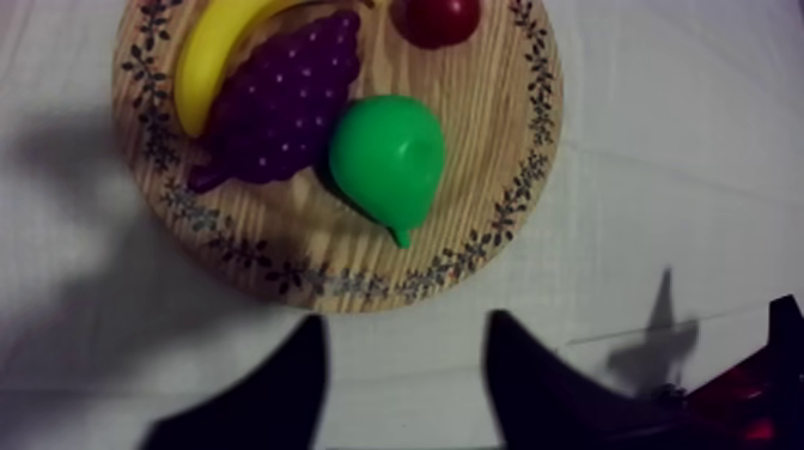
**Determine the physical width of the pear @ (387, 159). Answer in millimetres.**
68 mm wide.

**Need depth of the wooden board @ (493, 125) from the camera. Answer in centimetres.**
33.9 cm or so.

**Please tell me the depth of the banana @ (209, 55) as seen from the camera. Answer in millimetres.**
I'd say 229 mm.

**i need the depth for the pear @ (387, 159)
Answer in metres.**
The pear @ (387, 159) sits about 0.252 m away.

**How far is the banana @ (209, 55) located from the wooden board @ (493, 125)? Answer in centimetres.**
My estimate is 20.8 cm.

